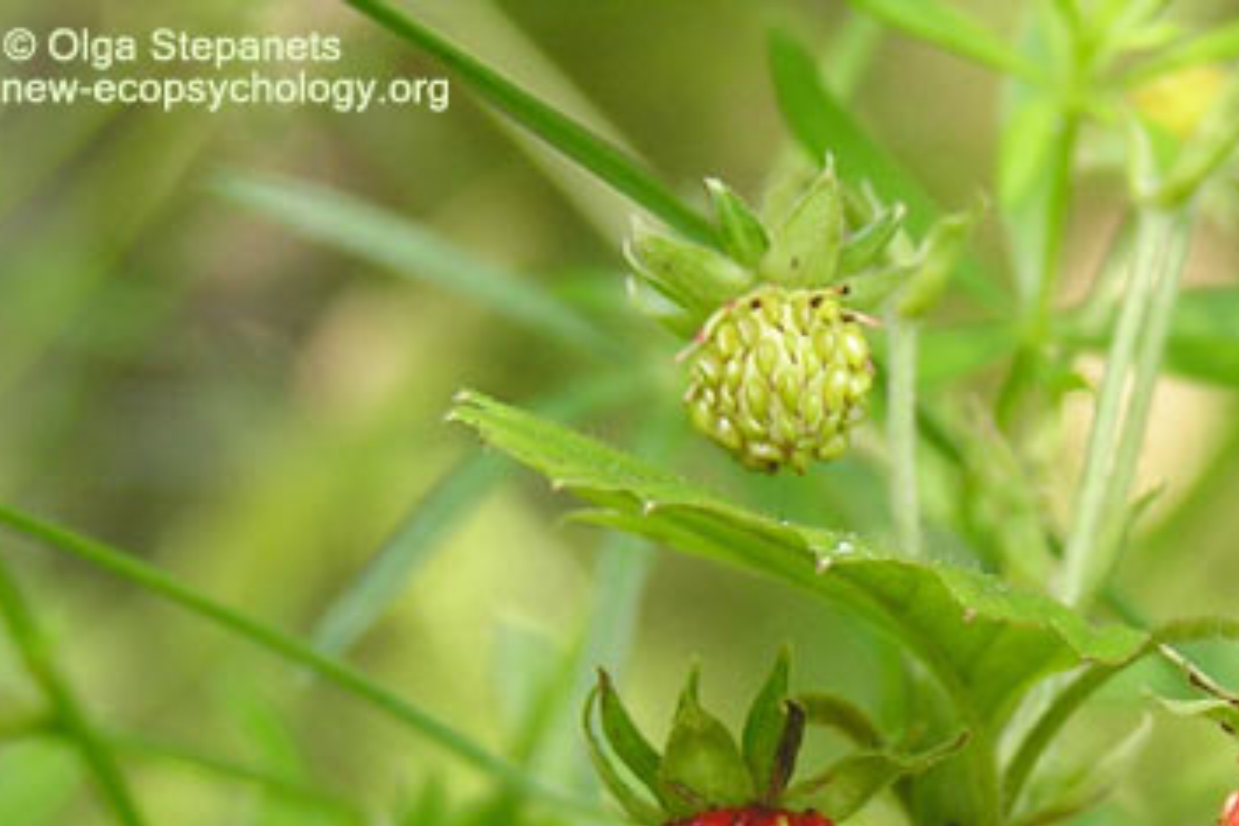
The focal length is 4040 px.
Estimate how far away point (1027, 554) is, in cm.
14.5
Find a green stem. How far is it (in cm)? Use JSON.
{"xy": [120, 806], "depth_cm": 16.5}
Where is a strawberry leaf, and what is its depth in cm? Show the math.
Pixel: (827, 565)
Edge pixels: (456, 418), (1121, 663)
Size in the image = sqrt((1121 - 456)^2 + (663 - 418)^2) = 709 px
Actual size: about 2.1 cm
Depth = focal length * actual size / size in the image = 4040 * 2.1 / 709 = 12.0 cm
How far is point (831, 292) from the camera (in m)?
0.131
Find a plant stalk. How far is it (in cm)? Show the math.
Pixel: (1125, 397)
Edge pixels: (1076, 600), (1170, 211)
Size in the image = sqrt((1170 - 1076)^2 + (600 - 211)^2) = 400 px
Actual size: about 1.4 cm
Depth = focal length * actual size / size in the image = 4040 * 1.4 / 400 = 14.1 cm
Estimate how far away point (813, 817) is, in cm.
13.1
